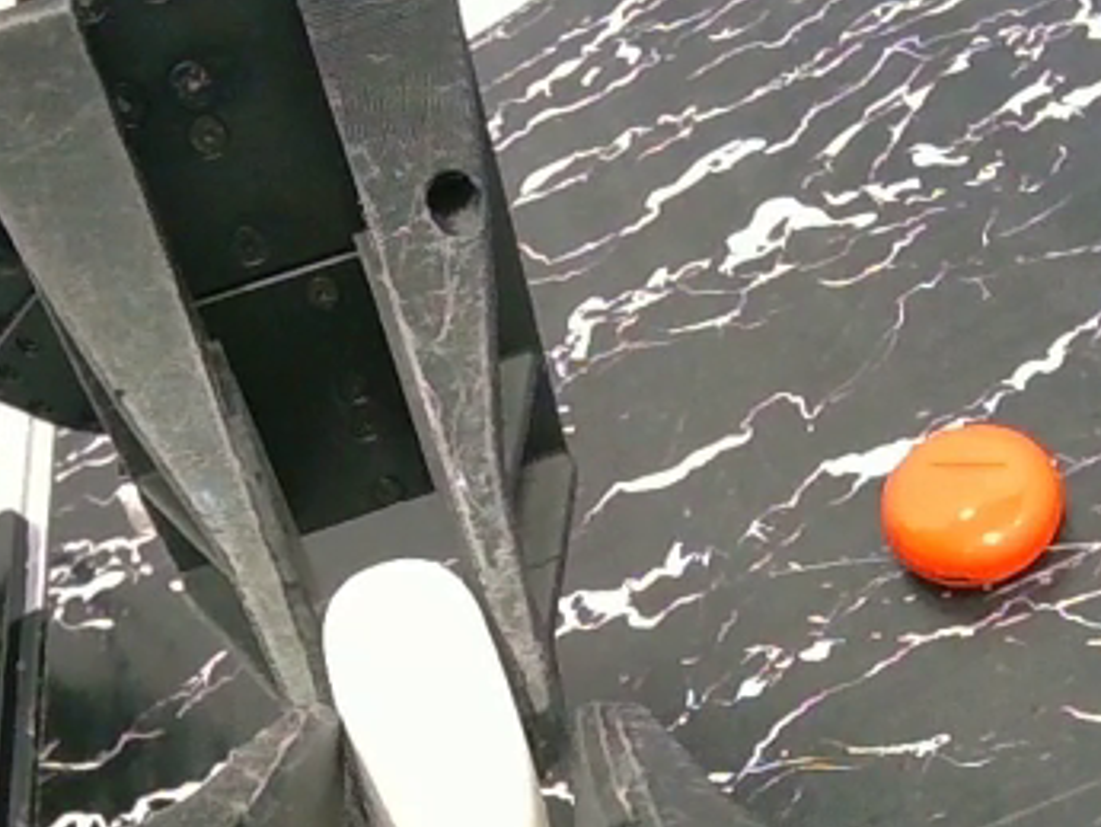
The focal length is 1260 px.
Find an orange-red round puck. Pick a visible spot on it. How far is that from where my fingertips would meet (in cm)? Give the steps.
Where the fingertips would meet: at (457, 725), depth ≈ 14.9 cm
Orange-red round puck: at (974, 502), depth ≈ 34.5 cm
Forward = object depth − fingertip depth = 34.5 − 14.9 = 19.6 cm
Right of the fingertips ≈ 13.2 cm
Down from the fingertips ≈ -3.9 cm
Distance = √(forward² + right² + down²) = √(19.6² + 13.2² + (-3.9)²) = 24.0 cm
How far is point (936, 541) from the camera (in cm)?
34.8
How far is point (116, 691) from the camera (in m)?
0.515
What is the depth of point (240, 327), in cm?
20.7
